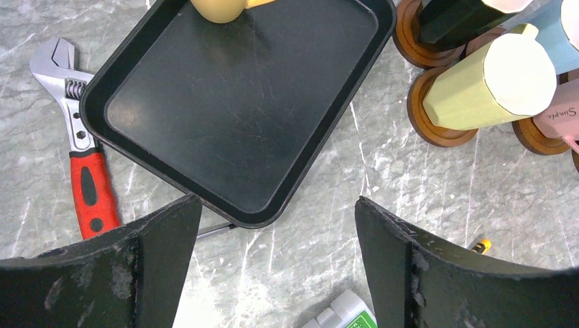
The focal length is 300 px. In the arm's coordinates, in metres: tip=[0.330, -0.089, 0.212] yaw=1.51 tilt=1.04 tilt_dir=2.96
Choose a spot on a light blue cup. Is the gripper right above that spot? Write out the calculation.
Light blue cup: pixel (558, 37)
Spot straight below the gripper: (249, 204)
Gap right in the image: about 0.308 m
Gap up in the image: about 0.177 m
Image right, in the arm's axes = (cos(yaw), sin(yaw)) = (cos(1.51), sin(1.51)) = (0.061, 0.998)
Image up, in the arm's axes = (-sin(yaw), cos(yaw)) = (-0.998, 0.061)
Move = gap right * image right + gap up * image up = 0.308 * (0.061, 0.998) + 0.177 * (-0.998, 0.061) = (-0.158, 0.318) m
New position = tip + move = (0.330, -0.089) + (-0.158, 0.318) = (0.172, 0.229) m
Distance to move = sqrt((-0.158)^2 + 0.318^2) = 0.355 m
Lined up (within 0.02 m)? 0.355 >= 0.02, so no
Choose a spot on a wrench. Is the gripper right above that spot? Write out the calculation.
Wrench: pixel (63, 81)
Spot straight below the gripper: (249, 204)
Gap right in the image: about -0.199 m
Gap up in the image: about 0.123 m
Image right, in the arm's axes = (cos(yaw), sin(yaw)) = (cos(1.51), sin(1.51)) = (0.061, 0.998)
Image up, in the arm's axes = (-sin(yaw), cos(yaw)) = (-0.998, 0.061)
Move = gap right * image right + gap up * image up = -0.199 * (0.061, 0.998) + 0.123 * (-0.998, 0.061) = (-0.135, -0.191) m
New position = tip + move = (0.330, -0.089) + (-0.135, -0.191) = (0.195, -0.280) m
Distance to move = sqrt((-0.135)^2 + (-0.191)^2) = 0.234 m
Lined up (within 0.02 m)? 0.234 >= 0.02, so no
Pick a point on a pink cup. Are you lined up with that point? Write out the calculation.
Pink cup: pixel (556, 121)
Spot straight below the gripper: (249, 204)
Gap right in the image: about 0.391 m
Gap up in the image: about 0.113 m
Image right, in the arm's axes = (cos(yaw), sin(yaw)) = (cos(1.51), sin(1.51)) = (0.061, 0.998)
Image up, in the arm's axes = (-sin(yaw), cos(yaw)) = (-0.998, 0.061)
Move = gap right * image right + gap up * image up = 0.391 * (0.061, 0.998) + 0.113 * (-0.998, 0.061) = (-0.089, 0.397) m
New position = tip + move = (0.330, -0.089) + (-0.089, 0.397) = (0.241, 0.308) m
Distance to move = sqrt((-0.089)^2 + 0.397^2) = 0.407 m
Lined up (within 0.02 m)? 0.407 >= 0.02, so no
